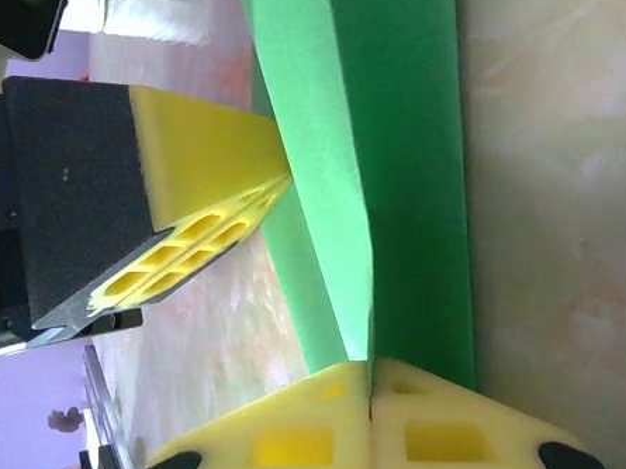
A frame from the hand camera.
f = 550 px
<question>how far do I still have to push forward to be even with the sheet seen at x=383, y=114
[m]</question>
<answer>0.018 metres ahead.</answer>
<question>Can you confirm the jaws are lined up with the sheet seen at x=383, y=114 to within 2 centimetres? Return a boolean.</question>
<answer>False</answer>
